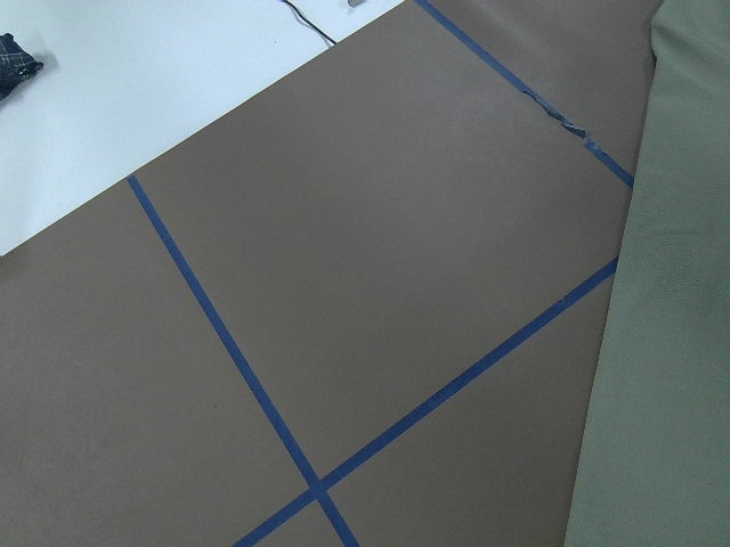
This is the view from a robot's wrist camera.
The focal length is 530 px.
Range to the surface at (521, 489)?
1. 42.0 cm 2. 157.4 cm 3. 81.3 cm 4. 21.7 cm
1
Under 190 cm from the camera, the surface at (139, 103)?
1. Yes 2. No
1
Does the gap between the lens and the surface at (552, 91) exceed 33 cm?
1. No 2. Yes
2
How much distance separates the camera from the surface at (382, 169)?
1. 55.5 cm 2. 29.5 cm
1
